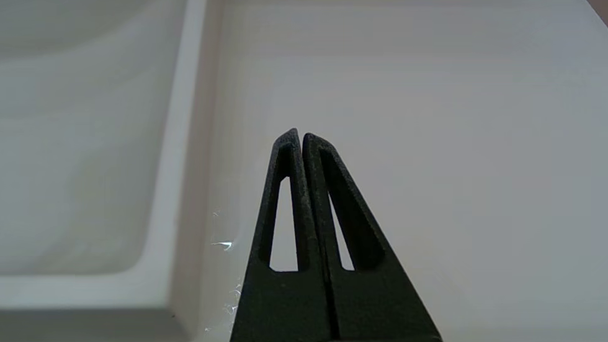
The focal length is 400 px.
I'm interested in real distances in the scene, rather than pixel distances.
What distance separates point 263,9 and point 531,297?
0.303m

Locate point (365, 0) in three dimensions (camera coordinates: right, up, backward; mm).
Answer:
(57, 159, -372)

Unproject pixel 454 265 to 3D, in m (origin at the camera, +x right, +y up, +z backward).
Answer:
(0.089, -0.057, -0.246)

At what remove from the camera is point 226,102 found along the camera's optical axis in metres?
0.303

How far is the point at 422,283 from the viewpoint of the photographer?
0.241 meters

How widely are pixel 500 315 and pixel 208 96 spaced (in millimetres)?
230

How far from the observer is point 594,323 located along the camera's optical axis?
0.767 feet

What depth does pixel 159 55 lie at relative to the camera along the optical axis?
32.7 cm

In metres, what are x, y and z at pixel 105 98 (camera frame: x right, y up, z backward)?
(-0.178, 0.065, -0.343)

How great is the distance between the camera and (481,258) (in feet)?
0.819

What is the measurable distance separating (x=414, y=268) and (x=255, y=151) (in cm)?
12.8

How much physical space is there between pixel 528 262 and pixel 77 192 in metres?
0.321

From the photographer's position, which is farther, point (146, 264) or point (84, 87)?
point (84, 87)

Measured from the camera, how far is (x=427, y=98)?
312 mm

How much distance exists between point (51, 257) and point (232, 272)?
147 millimetres

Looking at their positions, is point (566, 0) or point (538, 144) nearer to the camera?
point (538, 144)

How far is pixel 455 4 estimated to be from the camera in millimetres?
373

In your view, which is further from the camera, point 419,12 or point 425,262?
point 419,12

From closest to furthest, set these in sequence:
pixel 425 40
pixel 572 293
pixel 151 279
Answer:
pixel 151 279
pixel 572 293
pixel 425 40

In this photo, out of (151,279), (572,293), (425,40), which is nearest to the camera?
(151,279)

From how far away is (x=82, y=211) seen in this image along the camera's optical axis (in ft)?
0.968

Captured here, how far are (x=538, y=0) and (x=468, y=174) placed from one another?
21.6 cm

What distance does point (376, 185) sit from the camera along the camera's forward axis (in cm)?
27.2
